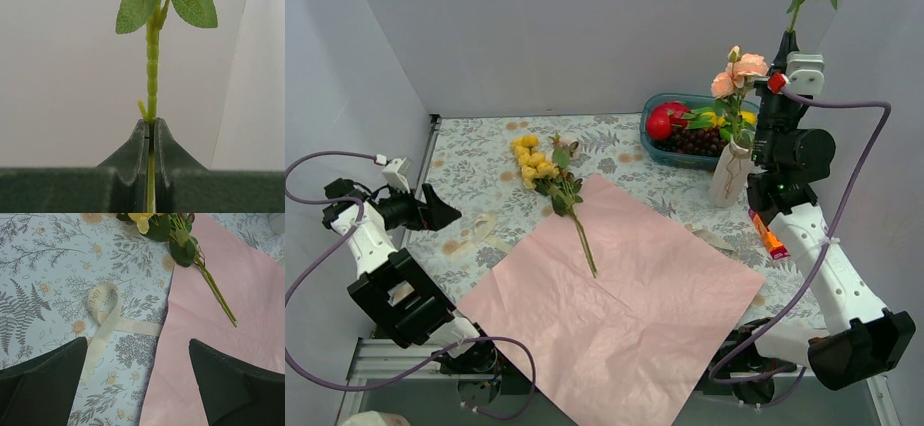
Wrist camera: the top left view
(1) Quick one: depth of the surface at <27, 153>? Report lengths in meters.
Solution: 0.554
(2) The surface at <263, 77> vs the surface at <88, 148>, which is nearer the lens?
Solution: surface at <263, 77>
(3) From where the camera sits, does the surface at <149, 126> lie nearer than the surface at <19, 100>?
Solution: yes
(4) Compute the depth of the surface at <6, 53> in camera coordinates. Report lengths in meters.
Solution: 0.498
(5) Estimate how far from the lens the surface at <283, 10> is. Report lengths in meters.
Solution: 0.456
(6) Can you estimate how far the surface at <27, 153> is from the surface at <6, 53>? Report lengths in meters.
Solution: 0.210
